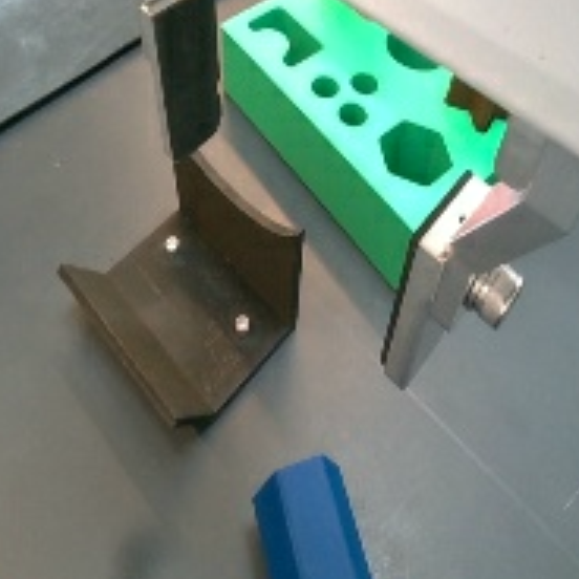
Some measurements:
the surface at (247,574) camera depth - 26.6 cm
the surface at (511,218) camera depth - 9.9 cm
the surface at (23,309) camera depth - 34.0 cm
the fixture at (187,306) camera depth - 34.0 cm
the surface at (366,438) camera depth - 30.8 cm
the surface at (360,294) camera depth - 36.2 cm
